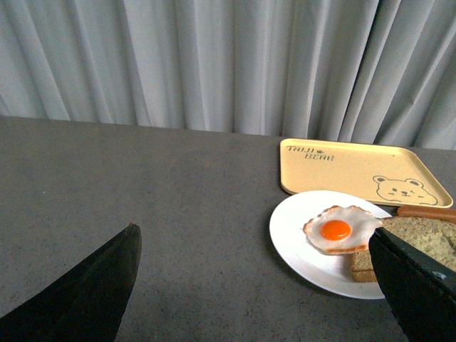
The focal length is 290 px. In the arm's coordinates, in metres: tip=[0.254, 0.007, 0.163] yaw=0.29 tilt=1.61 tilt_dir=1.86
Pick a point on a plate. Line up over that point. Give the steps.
Plate: pixel (296, 246)
Going straight down, the gripper lands: below the image
Gap right in the image ≈ 0.098 m
Gap up in the image ≈ 0.238 m
Image right, in the arm's axes = (cos(yaw), sin(yaw)) = (cos(0.29), sin(0.29)) = (0.958, 0.286)
Image up, in the arm's axes = (-sin(yaw), cos(yaw)) = (-0.286, 0.958)
Move = gap right × image right + gap up × image up = 0.098 × (0.958, 0.286) + 0.238 × (-0.286, 0.958) = (0.026, 0.256) m
New position = tip + move = (0.254, 0.007) + (0.026, 0.256) = (0.280, 0.263) m
Length of the move = √(0.026² + 0.256²) = 0.257 m
Lined up to begin with (within 0.02 m)? 0.257 ≥ 0.02, so no
